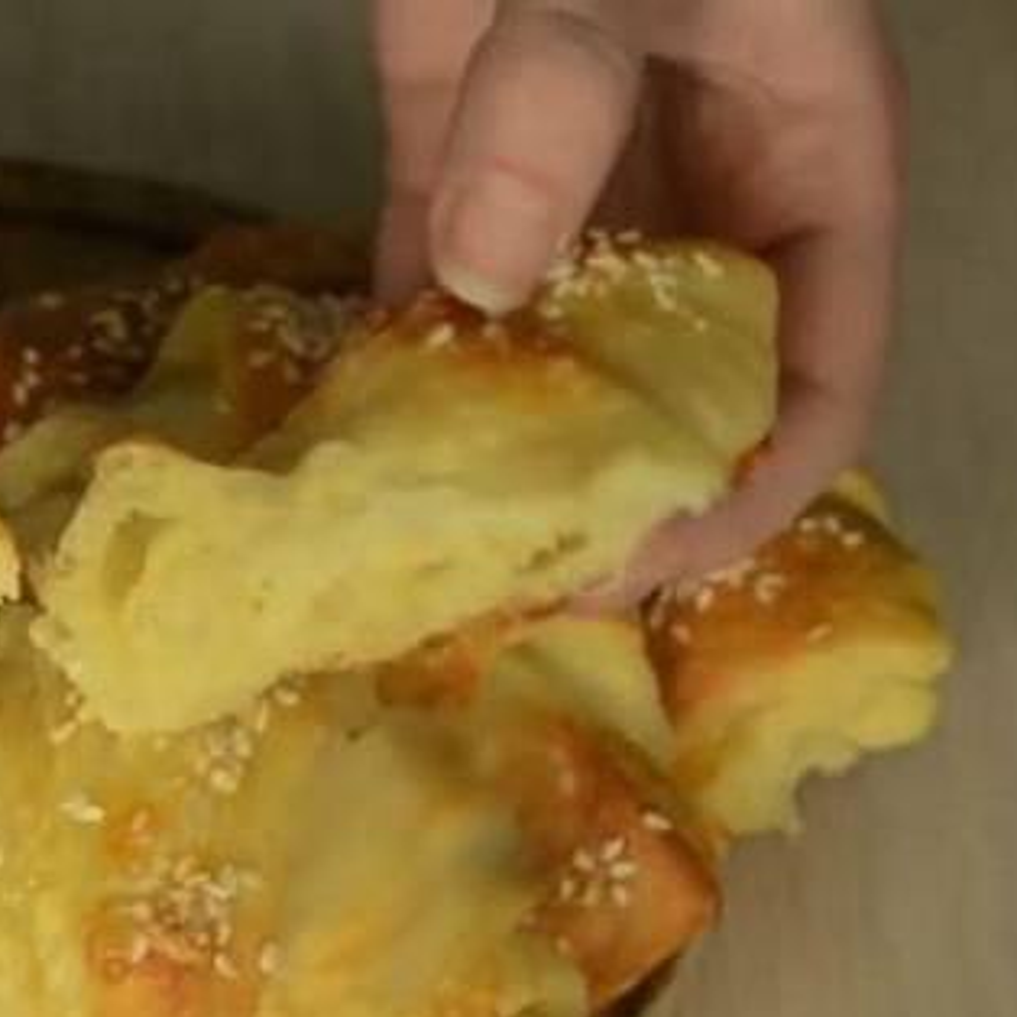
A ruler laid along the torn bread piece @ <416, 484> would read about 12 centimetres.
